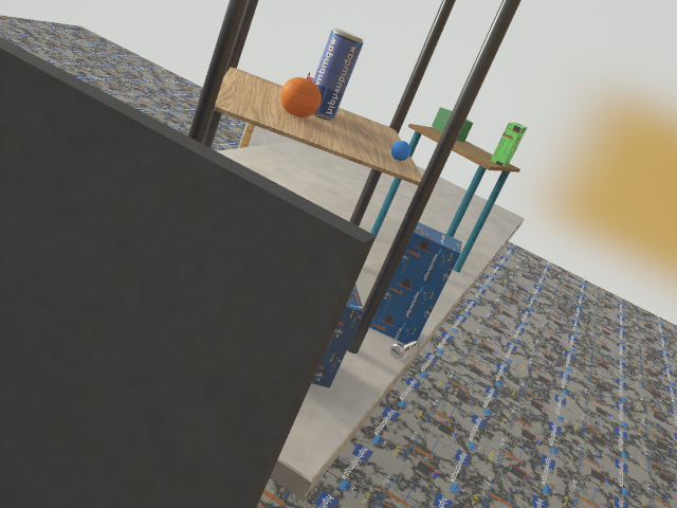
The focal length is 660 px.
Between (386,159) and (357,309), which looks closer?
(357,309)

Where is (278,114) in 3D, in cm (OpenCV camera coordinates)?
(-8.6, -20.1, 95.5)

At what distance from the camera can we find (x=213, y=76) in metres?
0.831

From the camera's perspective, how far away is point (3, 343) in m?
0.488

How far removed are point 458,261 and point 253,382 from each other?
3.817 feet

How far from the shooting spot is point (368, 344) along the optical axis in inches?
41.33

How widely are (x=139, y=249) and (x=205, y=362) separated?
0.083 meters

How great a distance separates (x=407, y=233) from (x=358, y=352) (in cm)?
20.9

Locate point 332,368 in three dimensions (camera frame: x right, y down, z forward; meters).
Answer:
(-0.008, 0.153, 0.883)

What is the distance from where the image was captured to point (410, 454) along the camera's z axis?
7.458 ft

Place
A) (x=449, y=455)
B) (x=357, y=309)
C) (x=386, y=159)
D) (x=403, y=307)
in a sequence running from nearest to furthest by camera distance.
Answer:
(x=357, y=309)
(x=386, y=159)
(x=403, y=307)
(x=449, y=455)

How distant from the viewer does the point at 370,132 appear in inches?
43.32

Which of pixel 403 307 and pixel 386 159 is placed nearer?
pixel 386 159

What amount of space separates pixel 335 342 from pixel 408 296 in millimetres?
242

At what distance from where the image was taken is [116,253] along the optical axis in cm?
42.8

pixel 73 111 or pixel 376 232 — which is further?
pixel 376 232

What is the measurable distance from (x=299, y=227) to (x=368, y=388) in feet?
1.964

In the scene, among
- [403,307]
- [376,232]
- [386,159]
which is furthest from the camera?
[376,232]

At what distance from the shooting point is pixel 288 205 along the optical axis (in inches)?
14.69

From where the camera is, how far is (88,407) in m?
0.468

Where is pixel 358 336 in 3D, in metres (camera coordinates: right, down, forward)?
(0.029, 0.123, 0.994)

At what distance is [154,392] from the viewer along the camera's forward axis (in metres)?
0.441

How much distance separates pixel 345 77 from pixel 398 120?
8.17 inches
